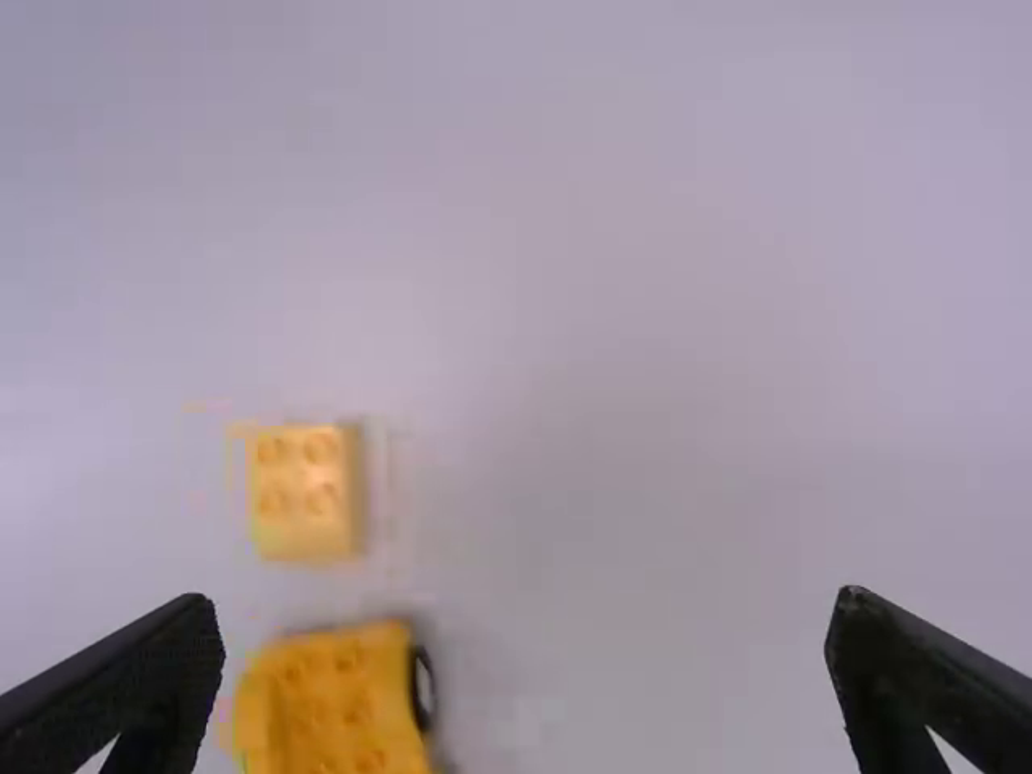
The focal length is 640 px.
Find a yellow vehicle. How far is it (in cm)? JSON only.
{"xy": [336, 707], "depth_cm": 18.0}
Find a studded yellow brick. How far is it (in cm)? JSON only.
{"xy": [308, 492], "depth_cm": 18.3}
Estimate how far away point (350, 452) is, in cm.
19.1
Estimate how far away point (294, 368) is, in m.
0.20
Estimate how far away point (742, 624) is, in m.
0.20
